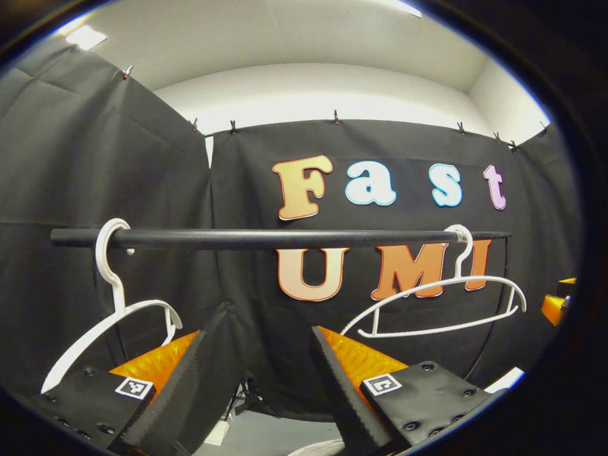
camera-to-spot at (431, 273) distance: 75.5 cm
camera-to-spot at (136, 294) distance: 50.7 cm
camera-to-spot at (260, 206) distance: 96.1 cm
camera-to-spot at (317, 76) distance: 111.8 cm
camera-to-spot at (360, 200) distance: 90.3 cm
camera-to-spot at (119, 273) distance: 45.8 cm
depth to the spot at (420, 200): 83.5 cm
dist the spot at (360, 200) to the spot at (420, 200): 27.5 cm
